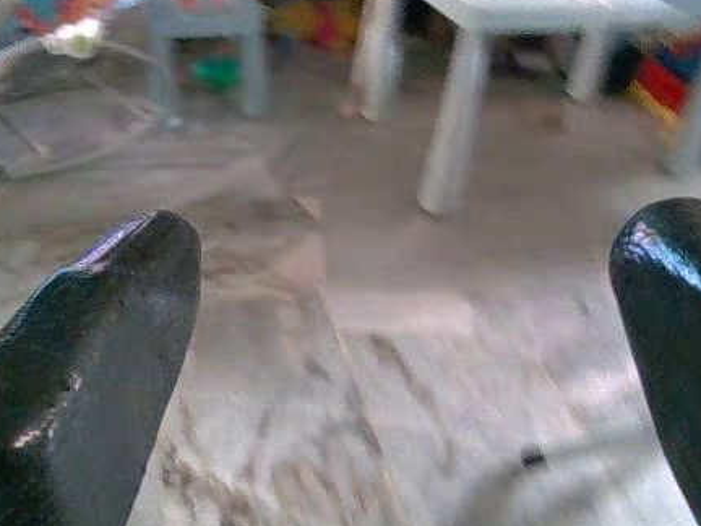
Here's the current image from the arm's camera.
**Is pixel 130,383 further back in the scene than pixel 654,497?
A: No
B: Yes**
A

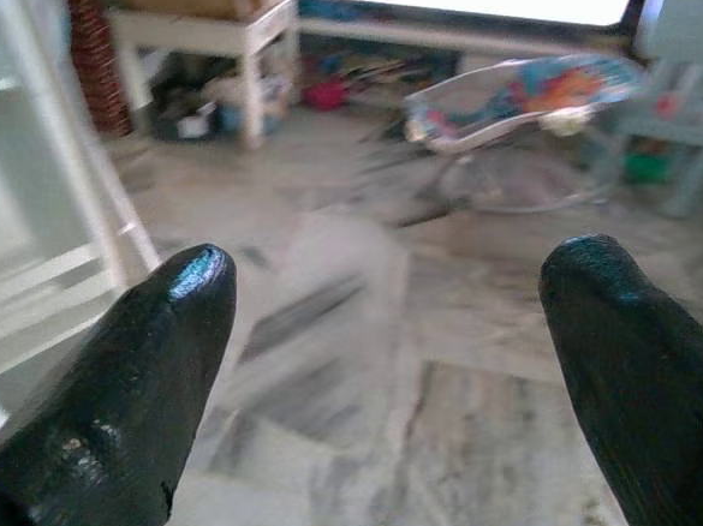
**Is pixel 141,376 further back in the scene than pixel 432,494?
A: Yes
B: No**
B

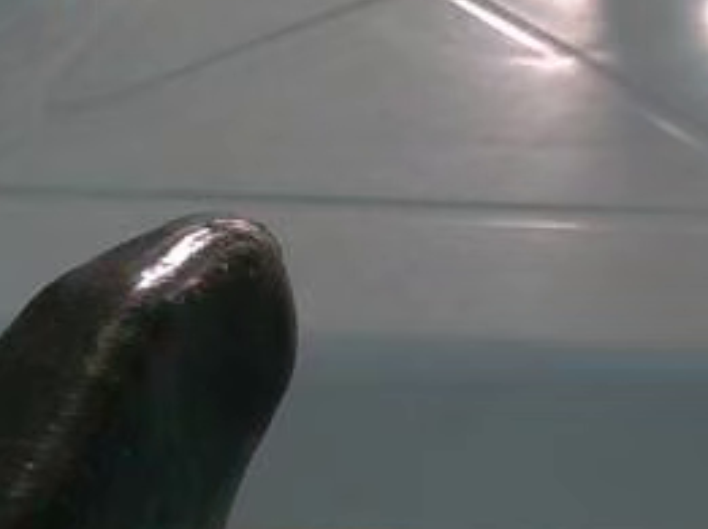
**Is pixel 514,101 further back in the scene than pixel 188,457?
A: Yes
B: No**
A

